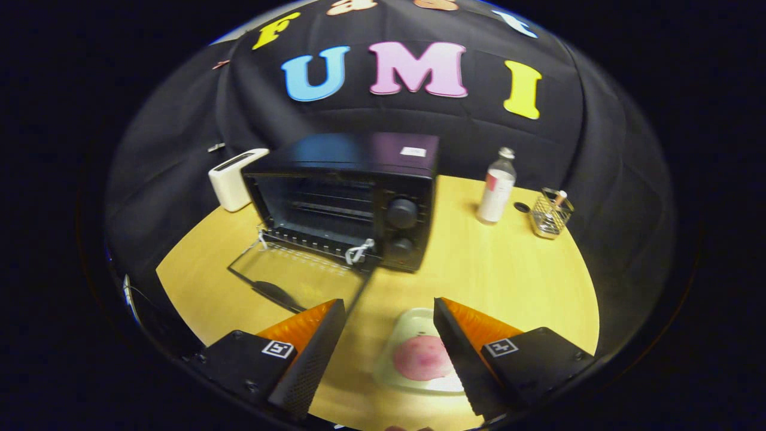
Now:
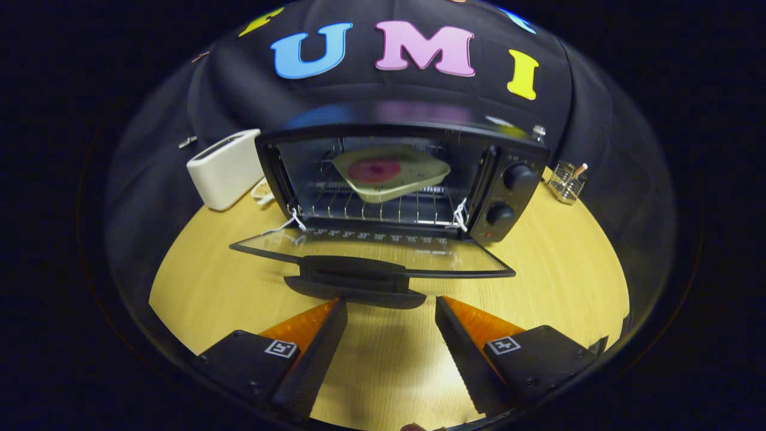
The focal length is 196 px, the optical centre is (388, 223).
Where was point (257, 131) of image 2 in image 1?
[266, 151]
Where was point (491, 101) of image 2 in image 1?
[486, 123]
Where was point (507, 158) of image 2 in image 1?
[384, 192]
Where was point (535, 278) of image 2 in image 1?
hidden
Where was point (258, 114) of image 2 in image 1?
[275, 131]
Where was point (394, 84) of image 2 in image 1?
[388, 109]
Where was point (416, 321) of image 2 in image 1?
hidden
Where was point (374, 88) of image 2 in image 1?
[371, 113]
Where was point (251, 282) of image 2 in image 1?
[232, 267]
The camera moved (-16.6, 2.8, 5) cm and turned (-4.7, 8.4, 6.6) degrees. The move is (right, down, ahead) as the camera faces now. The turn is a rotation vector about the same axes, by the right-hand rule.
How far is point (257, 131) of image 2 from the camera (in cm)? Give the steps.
Same point in image 1: (266, 151)
Lens distortion: too large to triangulate
Depth: about 38.0 cm
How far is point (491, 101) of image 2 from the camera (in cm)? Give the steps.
Same point in image 1: (486, 123)
Lens distortion: too large to triangulate
Depth: about 54.2 cm
